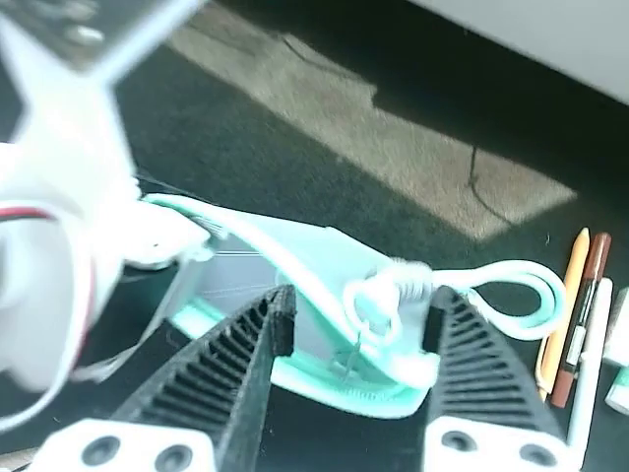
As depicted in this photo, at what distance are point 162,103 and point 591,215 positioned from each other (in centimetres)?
38.3

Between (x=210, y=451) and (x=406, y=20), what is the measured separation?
42.9 cm

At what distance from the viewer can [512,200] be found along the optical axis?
0.37m

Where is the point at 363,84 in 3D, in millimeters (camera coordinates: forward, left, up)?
(404, -45, 138)

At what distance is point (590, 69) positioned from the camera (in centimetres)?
37.0

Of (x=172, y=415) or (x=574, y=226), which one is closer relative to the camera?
(x=172, y=415)

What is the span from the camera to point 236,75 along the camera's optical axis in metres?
0.41

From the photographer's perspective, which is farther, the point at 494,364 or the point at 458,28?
the point at 458,28

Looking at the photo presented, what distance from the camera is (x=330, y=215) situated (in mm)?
377

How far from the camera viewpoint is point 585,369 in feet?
1.03

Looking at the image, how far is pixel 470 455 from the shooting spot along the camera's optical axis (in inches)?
2.85

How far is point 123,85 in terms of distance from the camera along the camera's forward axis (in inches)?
16.50

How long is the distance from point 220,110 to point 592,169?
32.6 centimetres

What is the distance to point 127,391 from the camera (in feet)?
1.13

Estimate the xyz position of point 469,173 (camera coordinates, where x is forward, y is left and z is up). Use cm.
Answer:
(37.6, -13.2, 5.3)

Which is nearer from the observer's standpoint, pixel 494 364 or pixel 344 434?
pixel 494 364

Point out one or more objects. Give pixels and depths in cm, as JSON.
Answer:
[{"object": "brown pen", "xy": [581, 314], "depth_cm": 32.5}]
